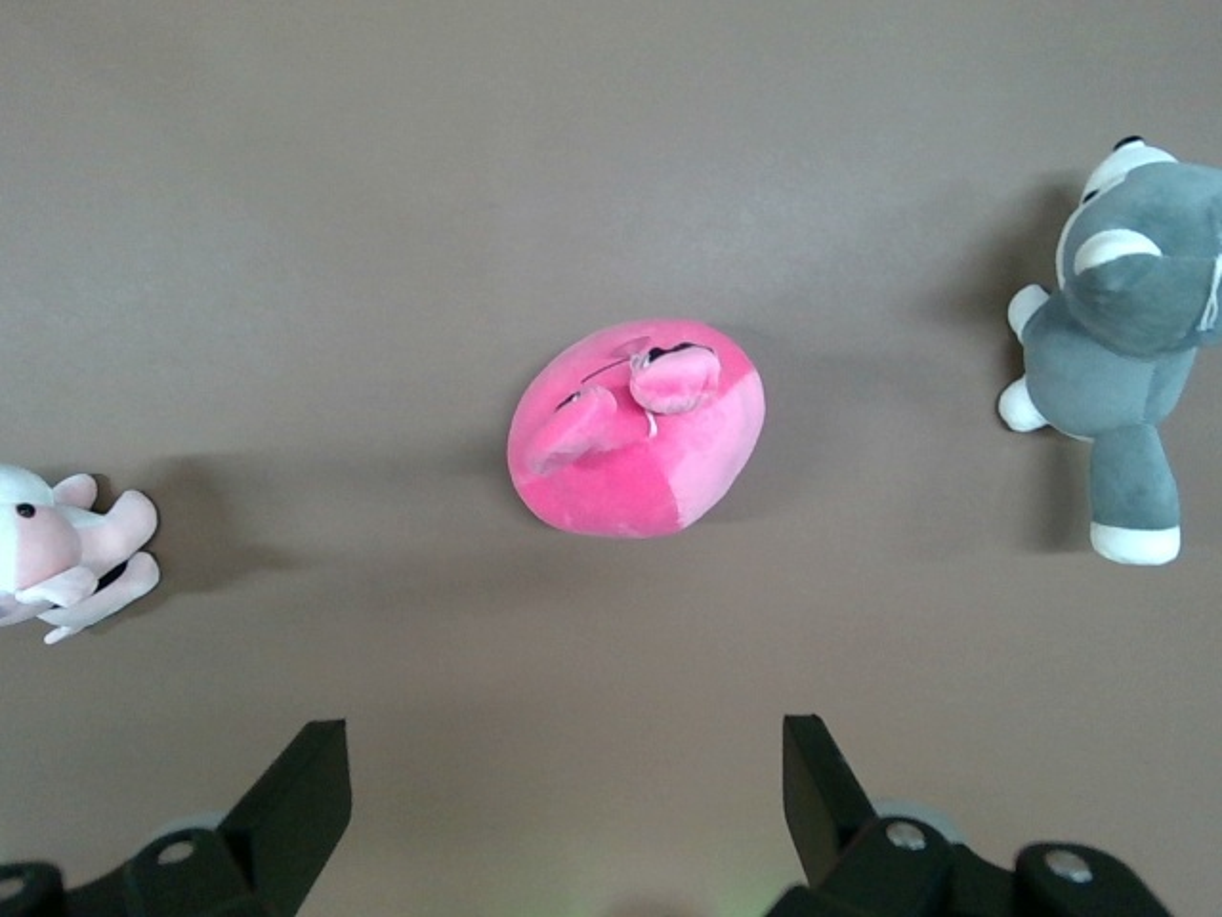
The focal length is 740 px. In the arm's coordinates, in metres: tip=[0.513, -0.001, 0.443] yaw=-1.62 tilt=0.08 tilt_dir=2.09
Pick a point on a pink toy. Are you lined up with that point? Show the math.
Pink toy: pixel (634, 430)
Going straight down, the gripper lands at: (627, 478)
Error right in the picture ≈ 0.005 m
Error up in the picture ≈ 0.032 m
Picture right, in the arm's axes = (cos(yaw), sin(yaw)) = (cos(-1.62), sin(-1.62)) = (-0.049, -0.999)
Picture up, in the arm's axes = (-sin(yaw), cos(yaw)) = (0.999, -0.049)
Move = error right * picture right + error up * picture up = 0.005 * (-0.049, -0.999) + 0.032 * (0.999, -0.049) = (0.032, -0.007) m
New position = tip + move = (0.513, -0.001) + (0.032, -0.007) = (0.545, -0.008) m
Length of the move = sqrt(0.032^2 + (-0.007)^2) = 0.033 m
Lined up (within 0.02 m)? 0.033 >= 0.02, so no
